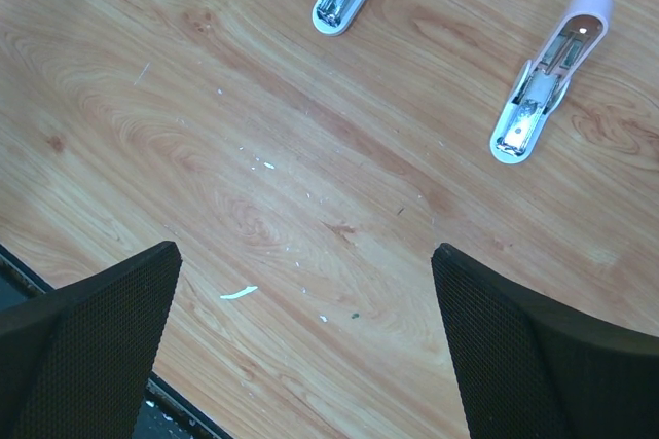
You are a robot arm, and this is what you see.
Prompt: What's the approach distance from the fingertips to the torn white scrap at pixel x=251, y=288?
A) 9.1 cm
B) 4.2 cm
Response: A)

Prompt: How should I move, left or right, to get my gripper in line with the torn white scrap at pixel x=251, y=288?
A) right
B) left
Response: B)

